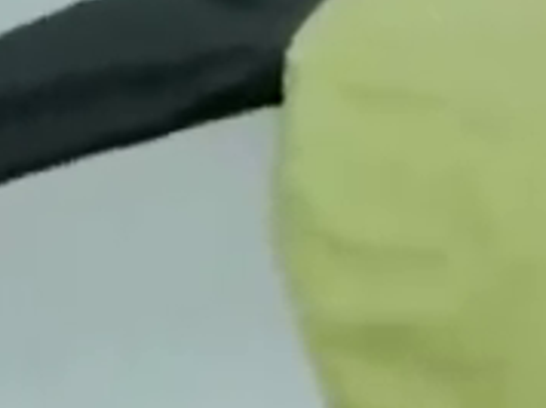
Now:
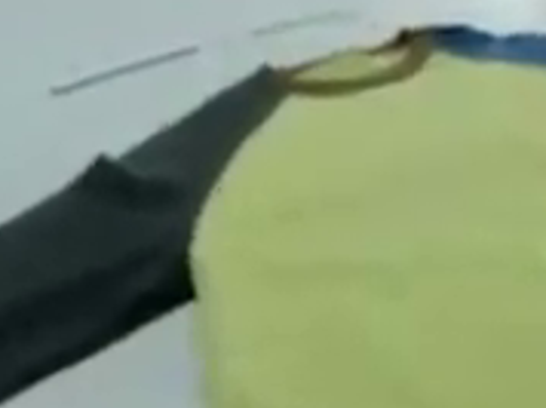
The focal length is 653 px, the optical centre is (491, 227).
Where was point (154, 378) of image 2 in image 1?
[218, 175]
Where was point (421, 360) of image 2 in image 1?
[507, 218]
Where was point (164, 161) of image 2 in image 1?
out of view
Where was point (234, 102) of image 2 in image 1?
out of view
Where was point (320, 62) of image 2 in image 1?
out of view
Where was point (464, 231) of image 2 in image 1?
out of view
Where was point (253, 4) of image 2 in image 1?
out of view
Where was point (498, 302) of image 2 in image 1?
out of view
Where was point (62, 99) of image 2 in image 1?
out of view
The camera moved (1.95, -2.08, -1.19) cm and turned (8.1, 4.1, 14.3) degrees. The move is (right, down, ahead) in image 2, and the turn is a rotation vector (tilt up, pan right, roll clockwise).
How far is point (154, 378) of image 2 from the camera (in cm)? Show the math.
Same point in image 1: (218, 175)
Lens distortion: too large to triangulate
Depth by eye: about 23.3 cm
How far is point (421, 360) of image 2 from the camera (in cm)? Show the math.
Same point in image 1: (507, 218)
Lens distortion: small
With the camera's turn undone = (507, 218) rotated by (-8.1, -4.1, -14.3) degrees = (469, 312)
Disparity in x = 469 - 421 = 48 px
Pixels from centre = 469 - 491 = -22 px
Depth = (focal length * move right - pixels from centre * move ahead) / disparity = (653 * 1.95 - (-22) * (-1.19)) / 48 = (1273.35 - 26.18) / 48 = 1247.17 / 48 = 26.0 cm
